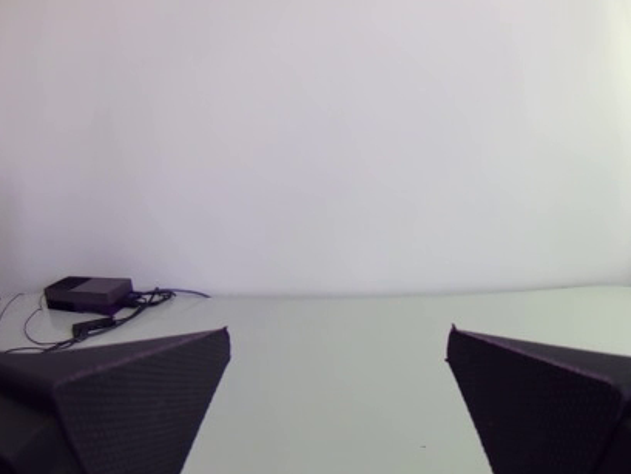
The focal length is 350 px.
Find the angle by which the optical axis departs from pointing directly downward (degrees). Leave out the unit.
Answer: 78
